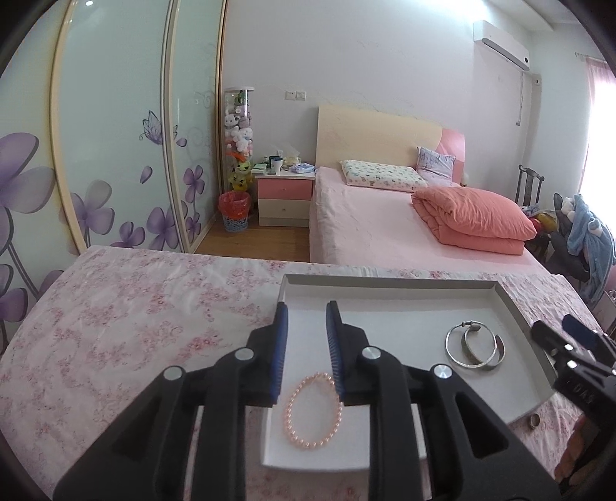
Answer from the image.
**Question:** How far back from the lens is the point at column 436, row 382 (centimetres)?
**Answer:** approx. 6.2 cm

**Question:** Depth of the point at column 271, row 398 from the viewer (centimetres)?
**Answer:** approx. 6.6 cm

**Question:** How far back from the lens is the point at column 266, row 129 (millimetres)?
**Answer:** approx. 1863 mm

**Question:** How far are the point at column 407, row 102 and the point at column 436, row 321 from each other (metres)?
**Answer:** approx. 2.171 m

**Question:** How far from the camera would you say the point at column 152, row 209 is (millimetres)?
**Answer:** approx. 1085 mm

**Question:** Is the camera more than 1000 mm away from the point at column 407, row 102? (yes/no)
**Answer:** yes

